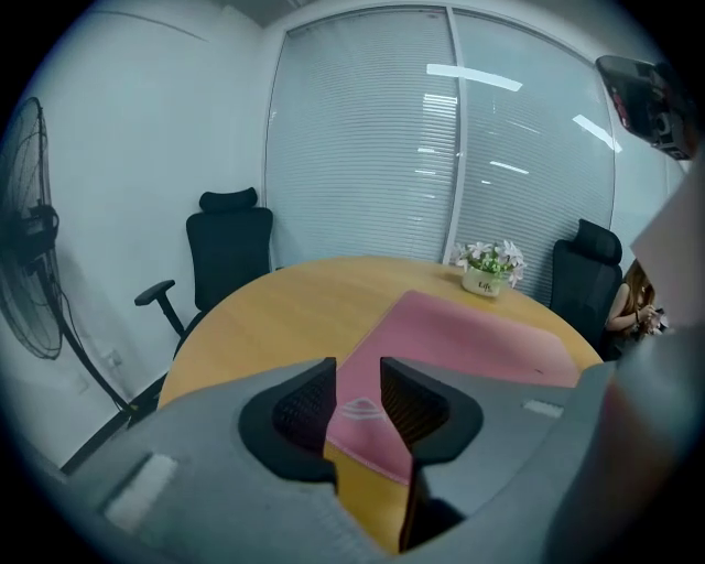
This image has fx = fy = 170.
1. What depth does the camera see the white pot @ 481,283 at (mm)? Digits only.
452
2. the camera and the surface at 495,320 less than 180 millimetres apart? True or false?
False.
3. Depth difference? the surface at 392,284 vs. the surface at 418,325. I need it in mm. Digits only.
186
